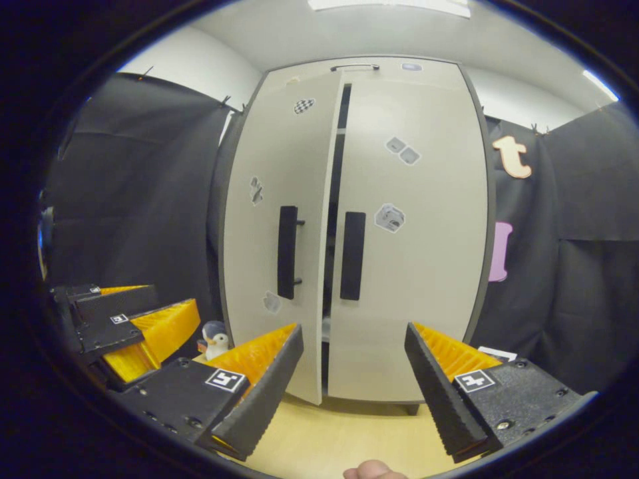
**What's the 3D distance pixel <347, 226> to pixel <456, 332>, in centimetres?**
29 cm

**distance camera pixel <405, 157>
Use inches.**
11 in

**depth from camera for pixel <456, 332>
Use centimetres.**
29 cm

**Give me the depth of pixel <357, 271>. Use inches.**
11 in

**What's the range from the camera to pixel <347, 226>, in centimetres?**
29 cm

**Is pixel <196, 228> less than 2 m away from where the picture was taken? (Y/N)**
Y

